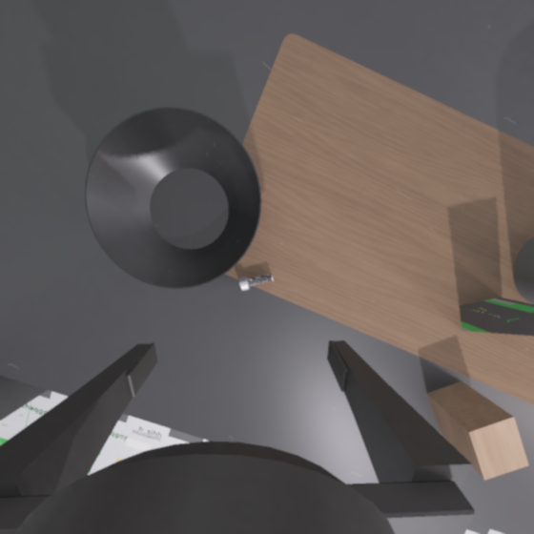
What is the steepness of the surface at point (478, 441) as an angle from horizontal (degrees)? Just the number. 1
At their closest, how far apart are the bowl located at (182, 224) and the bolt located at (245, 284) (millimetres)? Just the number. 27
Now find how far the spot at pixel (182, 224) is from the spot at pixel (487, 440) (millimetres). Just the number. 308
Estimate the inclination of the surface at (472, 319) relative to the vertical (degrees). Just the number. 0
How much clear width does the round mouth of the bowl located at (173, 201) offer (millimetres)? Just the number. 128
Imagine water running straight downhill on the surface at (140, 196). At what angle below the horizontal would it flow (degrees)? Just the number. 44
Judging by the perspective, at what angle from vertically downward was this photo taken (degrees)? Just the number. 6
